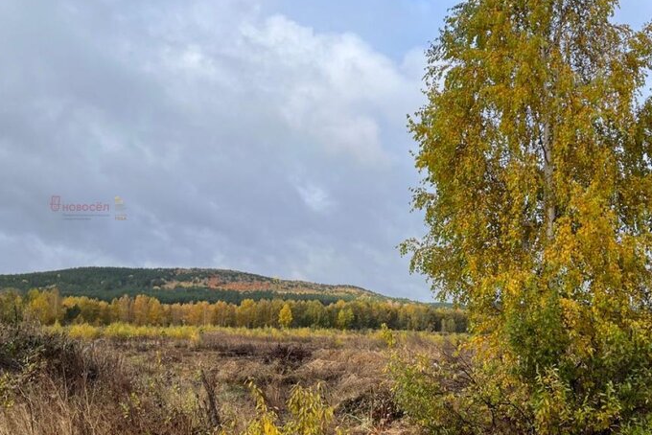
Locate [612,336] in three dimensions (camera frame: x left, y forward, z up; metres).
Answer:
(-3.61, 7.12, -1.51)

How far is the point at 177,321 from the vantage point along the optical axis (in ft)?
259

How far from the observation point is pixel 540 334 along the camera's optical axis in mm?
7335

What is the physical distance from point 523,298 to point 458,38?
5.39m

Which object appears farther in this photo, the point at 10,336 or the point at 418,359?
the point at 10,336

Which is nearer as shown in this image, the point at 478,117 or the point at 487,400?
the point at 487,400

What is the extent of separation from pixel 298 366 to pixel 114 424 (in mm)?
17131

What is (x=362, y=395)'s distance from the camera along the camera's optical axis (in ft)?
44.9

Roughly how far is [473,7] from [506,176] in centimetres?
347

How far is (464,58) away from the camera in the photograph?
1008cm

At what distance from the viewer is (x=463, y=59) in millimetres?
10240

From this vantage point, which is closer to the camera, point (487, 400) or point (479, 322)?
point (487, 400)

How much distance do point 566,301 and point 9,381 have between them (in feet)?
23.0

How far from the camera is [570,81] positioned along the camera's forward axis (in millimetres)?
8915

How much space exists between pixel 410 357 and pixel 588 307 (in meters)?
3.06

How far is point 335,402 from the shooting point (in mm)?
12899

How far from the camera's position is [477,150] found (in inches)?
383

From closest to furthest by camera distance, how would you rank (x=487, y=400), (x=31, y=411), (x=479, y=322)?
(x=31, y=411), (x=487, y=400), (x=479, y=322)

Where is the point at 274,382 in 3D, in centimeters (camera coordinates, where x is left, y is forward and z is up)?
(152, 1729, -496)

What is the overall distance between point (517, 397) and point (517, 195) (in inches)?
128

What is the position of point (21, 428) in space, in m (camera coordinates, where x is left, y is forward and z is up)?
(2.75, 5.31, -1.92)

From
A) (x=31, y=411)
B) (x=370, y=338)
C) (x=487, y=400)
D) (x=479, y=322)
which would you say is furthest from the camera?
(x=370, y=338)

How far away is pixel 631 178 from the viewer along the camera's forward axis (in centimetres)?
893
